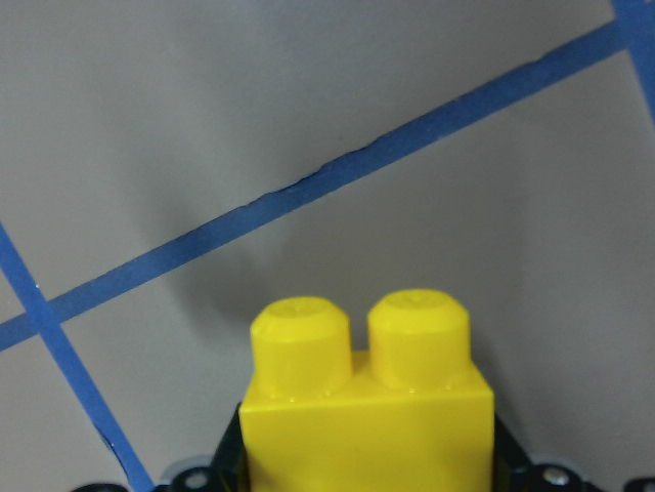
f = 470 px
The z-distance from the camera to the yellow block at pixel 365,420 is 118 millimeters.
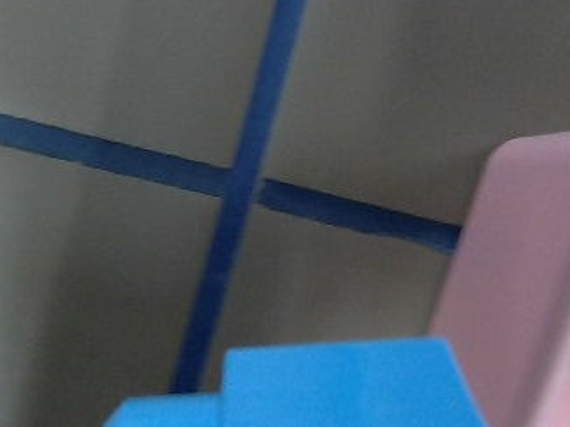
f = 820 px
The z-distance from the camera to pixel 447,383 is 119 millimeters.
